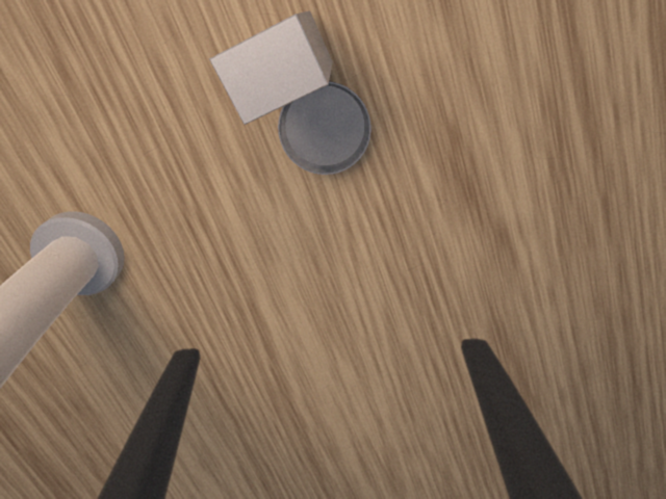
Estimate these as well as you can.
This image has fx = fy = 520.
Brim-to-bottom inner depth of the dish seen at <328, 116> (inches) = 0.5
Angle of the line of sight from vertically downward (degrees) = 26
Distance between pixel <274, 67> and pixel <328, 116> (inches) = 6.1
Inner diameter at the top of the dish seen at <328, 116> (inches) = 3.2
